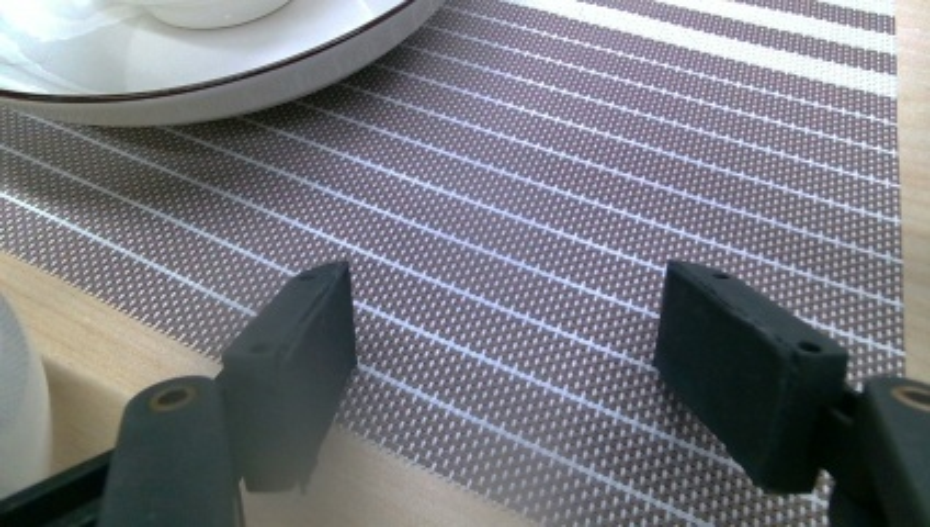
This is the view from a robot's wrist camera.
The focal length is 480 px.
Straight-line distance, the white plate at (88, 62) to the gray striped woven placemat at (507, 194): 137 mm.
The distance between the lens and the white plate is 148 mm.
